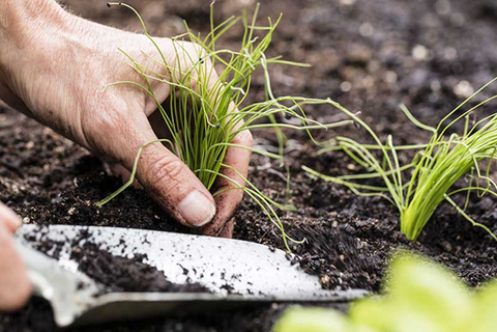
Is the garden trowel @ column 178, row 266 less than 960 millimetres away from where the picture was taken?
yes
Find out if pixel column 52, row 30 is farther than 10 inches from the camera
yes
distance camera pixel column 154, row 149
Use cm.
47.5 centimetres
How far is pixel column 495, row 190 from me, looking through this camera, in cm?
58.7 centimetres
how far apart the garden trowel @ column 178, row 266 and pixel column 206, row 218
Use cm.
4.3 centimetres
